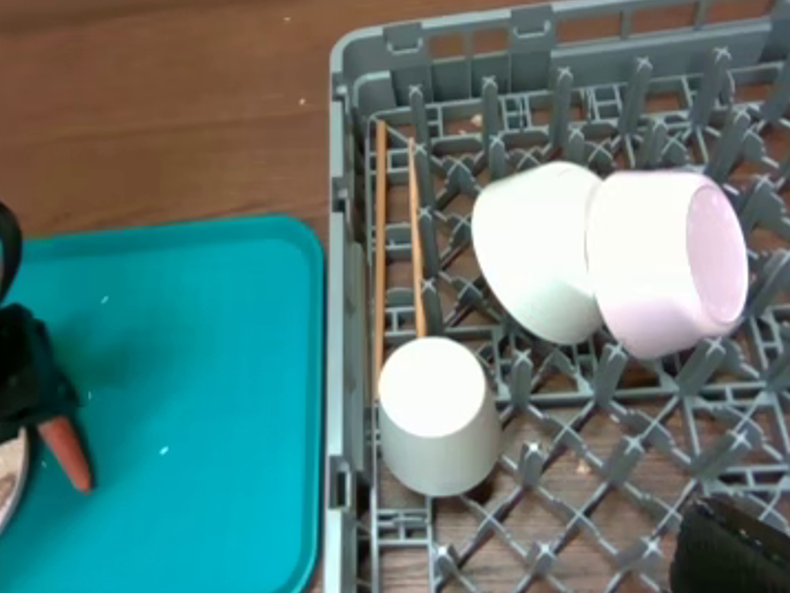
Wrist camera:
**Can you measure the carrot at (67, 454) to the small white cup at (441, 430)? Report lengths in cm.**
Around 28.4 cm.

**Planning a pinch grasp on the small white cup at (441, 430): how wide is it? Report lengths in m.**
About 0.064 m, judging by the image.

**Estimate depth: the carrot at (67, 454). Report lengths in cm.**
About 50.7 cm from the camera.

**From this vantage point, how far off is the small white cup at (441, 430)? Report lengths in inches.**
14.5 in or so.

